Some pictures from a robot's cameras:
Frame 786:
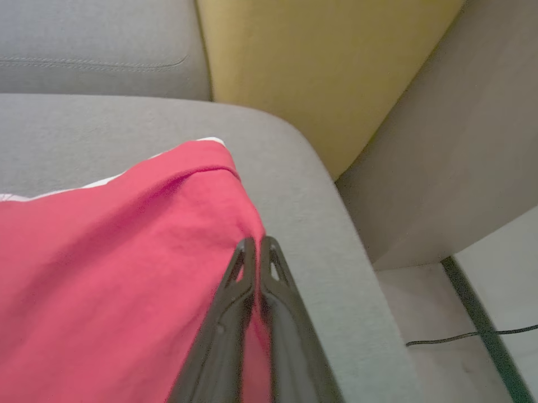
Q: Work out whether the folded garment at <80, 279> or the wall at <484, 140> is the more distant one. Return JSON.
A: {"result": "wall"}
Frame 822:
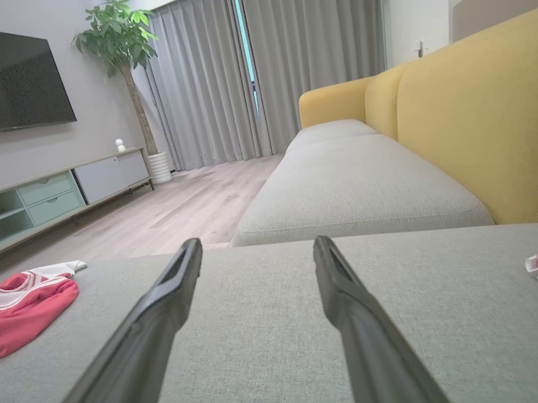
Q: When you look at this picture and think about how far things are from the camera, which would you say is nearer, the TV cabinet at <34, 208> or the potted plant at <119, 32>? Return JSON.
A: {"result": "TV cabinet"}
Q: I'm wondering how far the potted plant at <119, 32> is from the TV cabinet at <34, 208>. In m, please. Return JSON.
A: {"result_m": 1.991}
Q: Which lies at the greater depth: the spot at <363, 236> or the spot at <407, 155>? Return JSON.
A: {"result": "spot at <407, 155>"}
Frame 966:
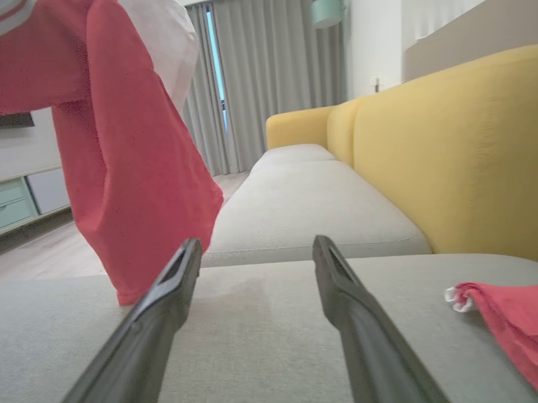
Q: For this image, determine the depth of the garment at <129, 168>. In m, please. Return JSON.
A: {"result_m": 0.278}
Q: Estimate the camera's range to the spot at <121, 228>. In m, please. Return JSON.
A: {"result_m": 0.291}
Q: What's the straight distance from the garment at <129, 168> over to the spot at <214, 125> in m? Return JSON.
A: {"result_m": 3.595}
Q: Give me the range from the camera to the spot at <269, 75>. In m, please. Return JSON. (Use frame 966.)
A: {"result_m": 3.491}
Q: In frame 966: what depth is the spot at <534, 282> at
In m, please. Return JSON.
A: {"result_m": 0.350}
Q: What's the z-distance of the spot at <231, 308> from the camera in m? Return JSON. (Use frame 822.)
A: {"result_m": 0.306}
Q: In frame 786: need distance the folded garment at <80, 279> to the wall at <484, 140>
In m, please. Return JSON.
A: {"result_m": 0.464}
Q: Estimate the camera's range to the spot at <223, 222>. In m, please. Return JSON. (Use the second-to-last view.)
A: {"result_m": 1.704}
